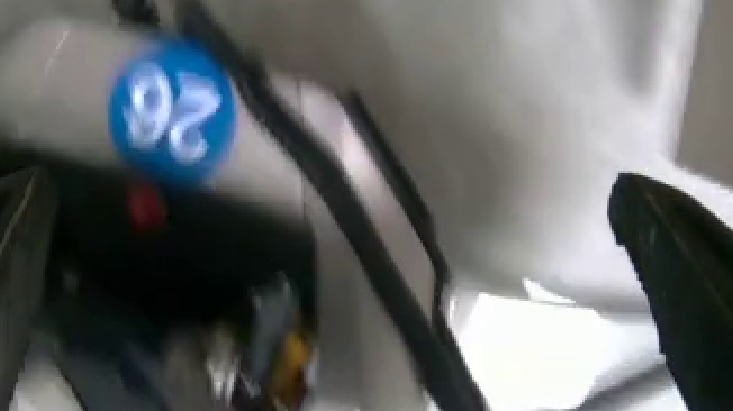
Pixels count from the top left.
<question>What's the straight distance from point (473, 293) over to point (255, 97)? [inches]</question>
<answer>Approximately 14 in.</answer>
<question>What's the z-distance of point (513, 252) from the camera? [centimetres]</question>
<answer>It's roughly 74 cm from the lens.</answer>
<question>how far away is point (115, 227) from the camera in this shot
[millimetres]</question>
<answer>513 mm, roughly.</answer>
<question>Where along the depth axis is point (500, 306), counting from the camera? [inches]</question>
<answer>30 in or so.</answer>
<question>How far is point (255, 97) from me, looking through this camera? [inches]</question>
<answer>It's about 19 in away.</answer>
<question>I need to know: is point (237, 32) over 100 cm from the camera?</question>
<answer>nope</answer>
